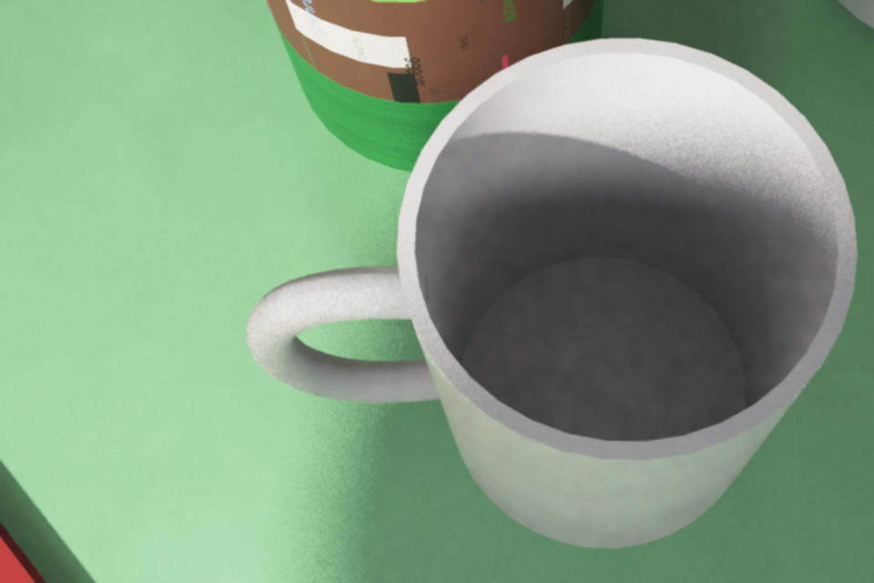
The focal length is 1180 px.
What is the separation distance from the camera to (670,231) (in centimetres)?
27.8

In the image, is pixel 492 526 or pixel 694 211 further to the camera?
pixel 492 526

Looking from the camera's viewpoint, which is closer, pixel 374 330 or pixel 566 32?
pixel 566 32

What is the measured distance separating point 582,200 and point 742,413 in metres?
0.09

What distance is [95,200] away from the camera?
1.079ft

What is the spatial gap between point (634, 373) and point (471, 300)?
0.05 m

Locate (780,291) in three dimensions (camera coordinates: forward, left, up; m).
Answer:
(0.241, -0.070, 0.000)

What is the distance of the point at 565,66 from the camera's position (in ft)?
0.70

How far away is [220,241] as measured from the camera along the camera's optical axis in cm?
32.1

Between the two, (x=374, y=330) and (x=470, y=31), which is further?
(x=374, y=330)

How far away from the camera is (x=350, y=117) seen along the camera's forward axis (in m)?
0.30

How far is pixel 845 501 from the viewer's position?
28.2cm

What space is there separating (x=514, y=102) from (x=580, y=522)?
9.2cm

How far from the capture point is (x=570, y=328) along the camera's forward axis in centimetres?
29.9

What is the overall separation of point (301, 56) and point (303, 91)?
0.135 ft

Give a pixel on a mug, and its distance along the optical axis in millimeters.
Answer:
(598, 285), 302 millimeters

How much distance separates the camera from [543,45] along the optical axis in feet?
0.91

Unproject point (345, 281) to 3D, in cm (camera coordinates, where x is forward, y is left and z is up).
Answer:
(21.5, 1.7, 0.2)
